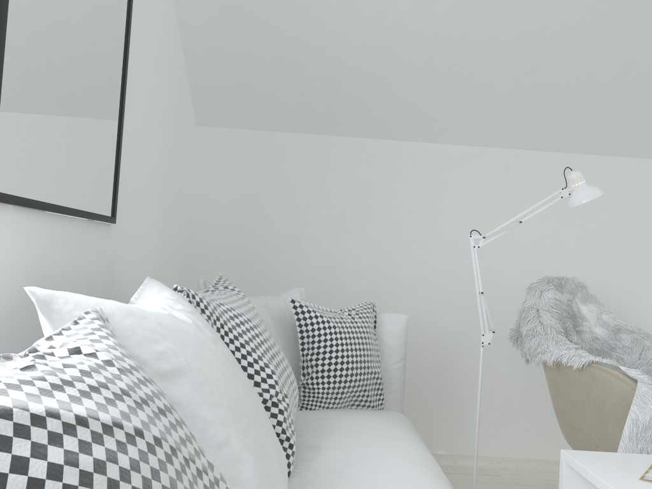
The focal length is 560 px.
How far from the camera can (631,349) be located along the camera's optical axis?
237 cm

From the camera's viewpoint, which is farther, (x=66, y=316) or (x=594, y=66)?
(x=594, y=66)

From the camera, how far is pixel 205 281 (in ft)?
5.78

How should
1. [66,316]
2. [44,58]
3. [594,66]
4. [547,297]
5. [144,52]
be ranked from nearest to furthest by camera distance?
[66,316]
[44,58]
[144,52]
[547,297]
[594,66]

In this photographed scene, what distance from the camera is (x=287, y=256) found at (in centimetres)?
295

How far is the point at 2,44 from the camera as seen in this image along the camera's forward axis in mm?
1086

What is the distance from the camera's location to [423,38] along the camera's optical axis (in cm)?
245

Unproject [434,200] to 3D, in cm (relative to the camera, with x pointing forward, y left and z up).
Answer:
(298, -57, 23)

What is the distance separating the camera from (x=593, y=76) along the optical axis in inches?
102

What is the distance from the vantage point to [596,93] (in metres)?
2.67

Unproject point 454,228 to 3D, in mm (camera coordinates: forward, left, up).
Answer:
(2982, -678, 86)

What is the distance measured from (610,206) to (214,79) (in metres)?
2.15

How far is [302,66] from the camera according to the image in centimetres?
260

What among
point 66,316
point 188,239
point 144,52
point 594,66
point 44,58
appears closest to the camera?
point 66,316

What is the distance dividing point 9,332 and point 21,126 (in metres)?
0.44

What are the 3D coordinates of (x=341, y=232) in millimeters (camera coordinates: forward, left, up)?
(2961, -82, 62)

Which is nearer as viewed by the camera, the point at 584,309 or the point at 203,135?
the point at 584,309

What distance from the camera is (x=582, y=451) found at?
57.7 inches

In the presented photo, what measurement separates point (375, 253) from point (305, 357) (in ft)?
3.64

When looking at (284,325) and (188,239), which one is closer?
(284,325)

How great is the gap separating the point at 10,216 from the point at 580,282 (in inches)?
86.8

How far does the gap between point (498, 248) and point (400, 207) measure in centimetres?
56

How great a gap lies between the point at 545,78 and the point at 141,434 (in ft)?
8.36
